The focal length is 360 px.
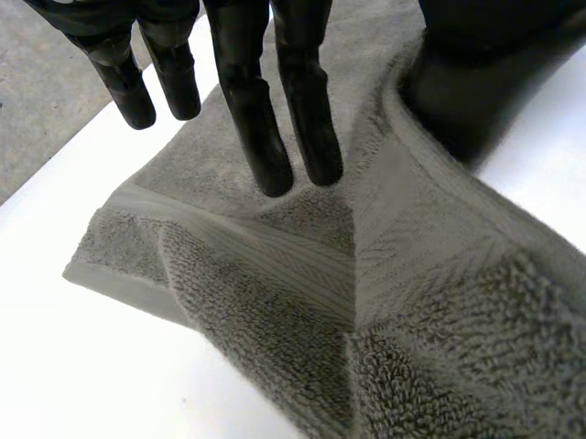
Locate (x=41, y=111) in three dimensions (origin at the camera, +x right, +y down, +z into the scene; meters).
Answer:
(-0.419, -0.186, 0.592)

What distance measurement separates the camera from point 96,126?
59.4cm

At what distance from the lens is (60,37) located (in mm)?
575

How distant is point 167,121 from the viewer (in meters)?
0.460

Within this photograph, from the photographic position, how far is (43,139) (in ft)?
1.988

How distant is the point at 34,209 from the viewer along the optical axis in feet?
1.607

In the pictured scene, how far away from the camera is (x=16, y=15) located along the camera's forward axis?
536mm

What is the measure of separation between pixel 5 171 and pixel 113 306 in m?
0.489

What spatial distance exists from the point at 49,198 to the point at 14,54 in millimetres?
252

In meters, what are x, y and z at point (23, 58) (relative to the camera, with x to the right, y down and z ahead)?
(-0.422, -0.257, 0.556)

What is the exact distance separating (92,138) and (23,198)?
5.53 inches

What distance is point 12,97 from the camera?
0.563 metres

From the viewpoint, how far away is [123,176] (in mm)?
414

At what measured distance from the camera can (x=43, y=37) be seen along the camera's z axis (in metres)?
0.563

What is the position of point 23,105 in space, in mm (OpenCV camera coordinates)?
(-436, -189, 574)

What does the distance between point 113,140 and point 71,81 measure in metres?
0.195
